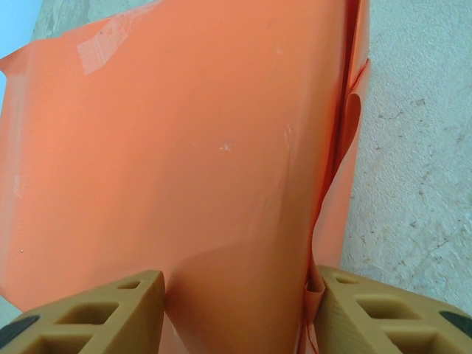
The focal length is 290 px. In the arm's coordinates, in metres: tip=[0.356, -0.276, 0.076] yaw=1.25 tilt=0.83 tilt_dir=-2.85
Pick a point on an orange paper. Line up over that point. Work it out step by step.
Orange paper: at (179, 134)
Where the gripper would land: (235, 280)
Gap right in the image ~ -0.014 m
Gap up in the image ~ 0.047 m
Image right, in the arm's axes = (cos(yaw), sin(yaw)) = (cos(1.25), sin(1.25)) = (0.315, 0.949)
Image up, in the arm's axes = (-sin(yaw), cos(yaw)) = (-0.949, 0.315)
Move = gap right * image right + gap up * image up = -0.014 * (0.315, 0.949) + 0.047 * (-0.949, 0.315) = (-0.049, 0.002) m
New position = tip + move = (0.356, -0.276) + (-0.049, 0.002) = (0.307, -0.274) m
Distance to move = sqrt((-0.049)**2 + 0.002**2) = 0.049 m
Lined up before moving (within 0.02 m)? 0.049 >= 0.02, so no
